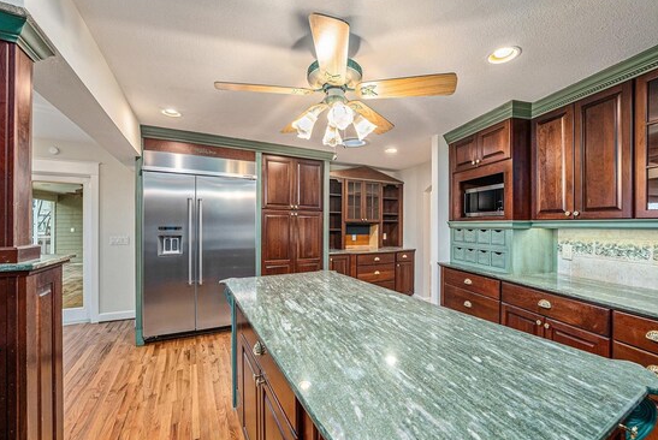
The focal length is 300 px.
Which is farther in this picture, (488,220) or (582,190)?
(488,220)

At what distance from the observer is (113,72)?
1981 millimetres

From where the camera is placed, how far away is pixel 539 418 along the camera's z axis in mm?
620

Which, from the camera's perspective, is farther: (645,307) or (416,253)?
(416,253)

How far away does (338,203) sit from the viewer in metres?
4.82

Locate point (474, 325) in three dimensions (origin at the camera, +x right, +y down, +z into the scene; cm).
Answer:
(61, 44, 124)

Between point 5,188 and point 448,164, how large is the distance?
3327mm

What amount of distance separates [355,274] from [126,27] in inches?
145

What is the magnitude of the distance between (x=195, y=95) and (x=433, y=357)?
241cm

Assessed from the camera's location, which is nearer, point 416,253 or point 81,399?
point 81,399

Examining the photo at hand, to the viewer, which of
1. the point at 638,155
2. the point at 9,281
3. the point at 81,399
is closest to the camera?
the point at 9,281

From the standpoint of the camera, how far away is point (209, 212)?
3422mm

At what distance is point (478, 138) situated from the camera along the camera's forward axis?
278 centimetres

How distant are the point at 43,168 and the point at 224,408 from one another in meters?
3.66

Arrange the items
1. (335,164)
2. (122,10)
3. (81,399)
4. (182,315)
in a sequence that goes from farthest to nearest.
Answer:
(335,164), (182,315), (81,399), (122,10)

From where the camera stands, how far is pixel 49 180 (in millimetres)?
3691

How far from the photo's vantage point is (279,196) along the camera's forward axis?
149 inches

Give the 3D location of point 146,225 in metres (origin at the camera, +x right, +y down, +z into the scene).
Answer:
(-1.94, 0.06, 3.15)

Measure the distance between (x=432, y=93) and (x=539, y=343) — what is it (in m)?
1.28

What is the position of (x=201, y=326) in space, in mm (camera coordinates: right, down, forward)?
(-1474, 1232, 3402)

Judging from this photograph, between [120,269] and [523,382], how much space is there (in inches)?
182

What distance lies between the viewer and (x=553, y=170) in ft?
7.54

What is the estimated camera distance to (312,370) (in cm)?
83
